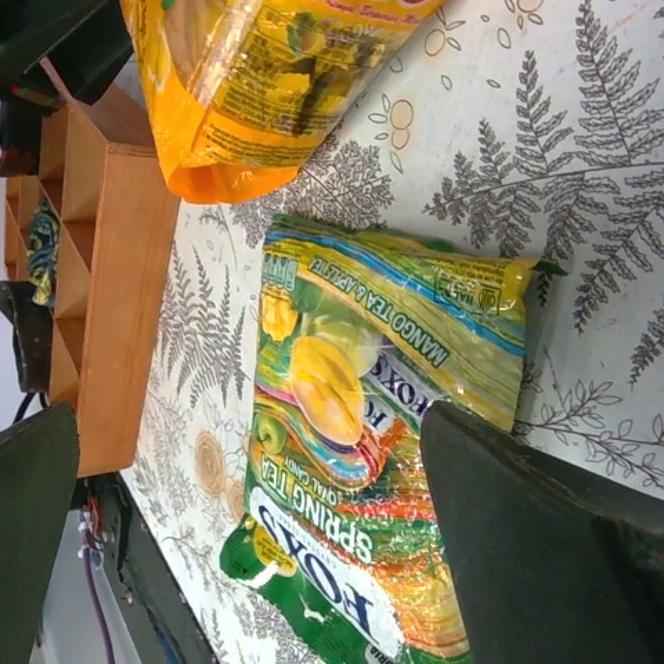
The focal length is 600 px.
how far in front of the tool tip is the bag located at (390, 314), along the approach
Use a full sentence. Answer: The fingertips would come level with the bag located at (390, 314) after a forward move of 3.8 cm.
My fingers vs the bag located at (390, 314): how far apart, left to right? Use a full sentence. Answer: For the fingers to line up with the bag located at (390, 314), the hand should shift 4.2 cm to the right.
